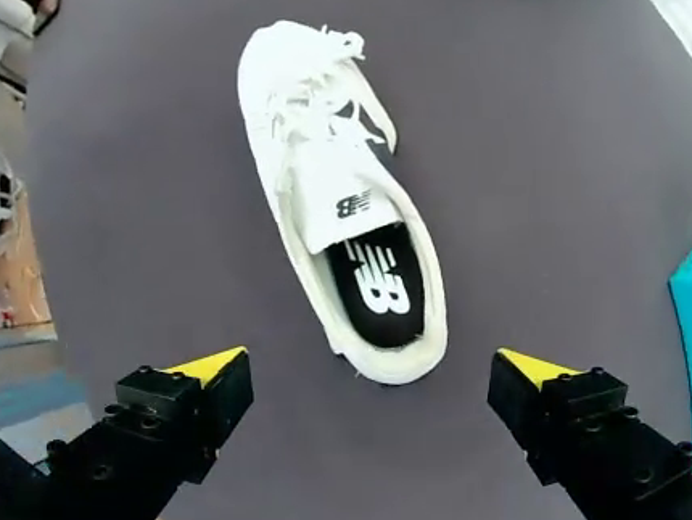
### What is the distance between the camera and pixel [314, 123]? A rough figure will do.
20 centimetres

### If I'm looking through this camera, how far away is pixel [443, 411]? A rough figure will do.
26 centimetres

### Tell me if pixel [642, 364] is beyond 10 centimetres from the camera.
yes

### Please determine how far apart pixel [580, 39] and pixel [642, 364] are. A rough figure will do.
37 centimetres

### Find the distance between pixel [448, 15] and the camera. A rough figure will do.
27 centimetres

### From the camera, how far is pixel [361, 501]? A rough figure will do.
26 centimetres

### Quick one: depth of pixel [385, 409]? A rough figure will do.
26 centimetres

